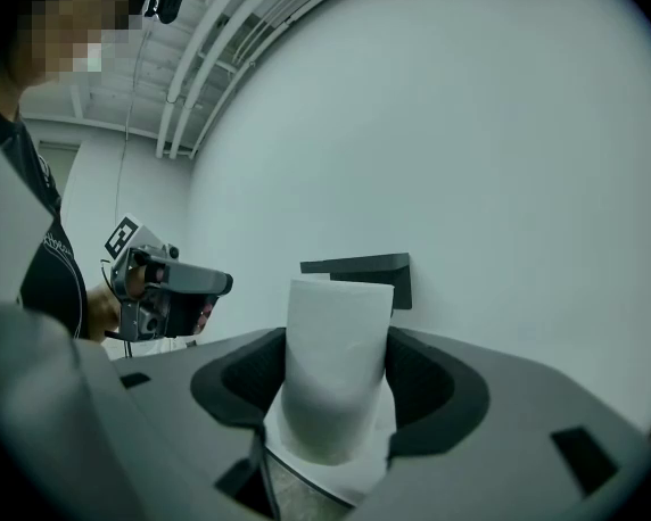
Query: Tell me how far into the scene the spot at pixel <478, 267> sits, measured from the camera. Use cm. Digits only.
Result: 19.9
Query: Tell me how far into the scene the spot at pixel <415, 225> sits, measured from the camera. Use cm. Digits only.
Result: 26.0
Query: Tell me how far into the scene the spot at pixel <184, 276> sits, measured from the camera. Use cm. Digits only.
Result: 15.5
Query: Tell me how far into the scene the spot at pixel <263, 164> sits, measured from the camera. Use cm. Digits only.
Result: 58.5
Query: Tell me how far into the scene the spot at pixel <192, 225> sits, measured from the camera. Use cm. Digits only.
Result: 143.1
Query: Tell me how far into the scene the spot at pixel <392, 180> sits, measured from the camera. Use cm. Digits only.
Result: 28.4
